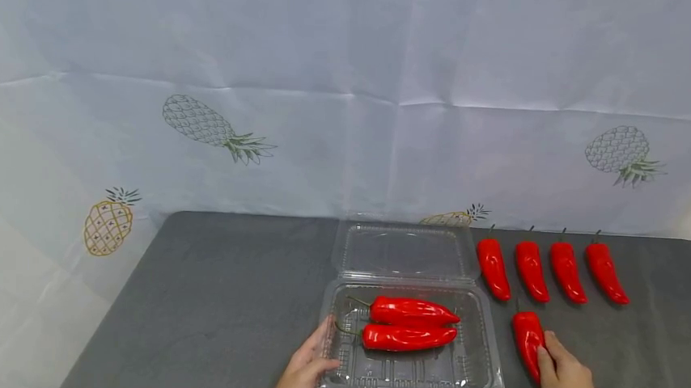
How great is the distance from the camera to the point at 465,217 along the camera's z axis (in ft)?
2.18

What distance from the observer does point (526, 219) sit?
2.144ft

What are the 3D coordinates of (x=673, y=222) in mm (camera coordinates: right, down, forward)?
(595, 55, 622)

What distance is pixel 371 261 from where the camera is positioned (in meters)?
0.61

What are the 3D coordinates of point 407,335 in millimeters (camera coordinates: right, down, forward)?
(83, 210, 477)

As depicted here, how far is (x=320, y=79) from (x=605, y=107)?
1.269ft

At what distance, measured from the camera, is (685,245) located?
2.124 feet

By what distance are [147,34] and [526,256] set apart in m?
0.62

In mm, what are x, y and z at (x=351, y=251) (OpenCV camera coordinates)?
(11, 107, 620)

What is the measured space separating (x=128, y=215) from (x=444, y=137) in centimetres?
55.8

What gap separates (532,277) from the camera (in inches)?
21.87

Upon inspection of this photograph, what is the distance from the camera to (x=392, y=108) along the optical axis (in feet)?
1.66

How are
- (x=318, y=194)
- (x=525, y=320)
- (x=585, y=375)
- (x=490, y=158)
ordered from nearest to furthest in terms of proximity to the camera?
(x=585, y=375) → (x=525, y=320) → (x=490, y=158) → (x=318, y=194)

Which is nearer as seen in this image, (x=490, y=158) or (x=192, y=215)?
(x=490, y=158)

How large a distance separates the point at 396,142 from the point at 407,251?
0.23 meters

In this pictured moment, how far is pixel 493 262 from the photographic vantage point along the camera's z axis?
0.57 meters

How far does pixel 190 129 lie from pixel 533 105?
0.48 m

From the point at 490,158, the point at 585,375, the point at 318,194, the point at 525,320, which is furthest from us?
the point at 318,194

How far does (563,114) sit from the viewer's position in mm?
508

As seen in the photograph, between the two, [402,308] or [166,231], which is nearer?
[402,308]

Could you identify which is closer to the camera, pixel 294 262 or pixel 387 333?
pixel 387 333

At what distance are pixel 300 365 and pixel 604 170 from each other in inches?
22.13

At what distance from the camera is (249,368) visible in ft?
1.58
